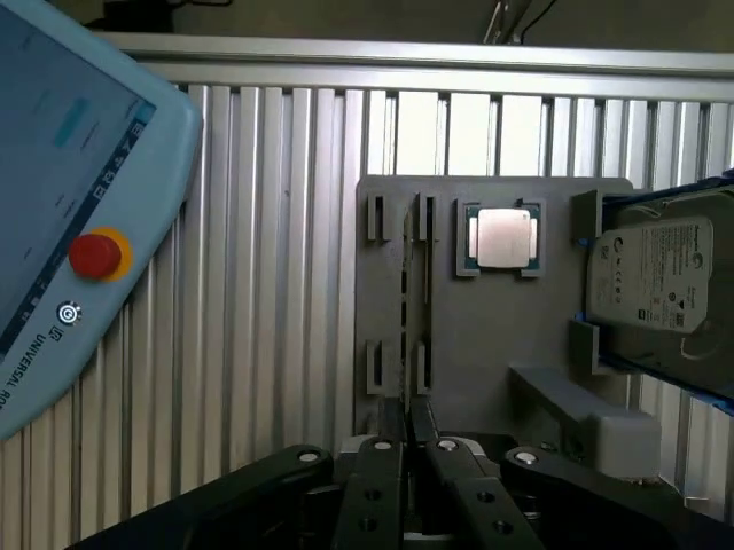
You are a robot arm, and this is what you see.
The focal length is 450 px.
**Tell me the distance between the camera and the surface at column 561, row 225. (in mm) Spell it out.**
Three hundred thirty-eight millimetres

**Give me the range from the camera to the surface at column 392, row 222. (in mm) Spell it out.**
Three hundred forty millimetres

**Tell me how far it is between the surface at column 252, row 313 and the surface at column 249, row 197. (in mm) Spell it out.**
Eighty-nine millimetres

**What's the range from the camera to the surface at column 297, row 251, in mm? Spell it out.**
Three hundred forty-eight millimetres

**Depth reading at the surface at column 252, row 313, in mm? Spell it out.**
Three hundred forty-nine millimetres

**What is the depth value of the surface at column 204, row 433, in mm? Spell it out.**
Three hundred fifty millimetres

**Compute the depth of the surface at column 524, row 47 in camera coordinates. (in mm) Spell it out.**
Three hundred thirty-seven millimetres

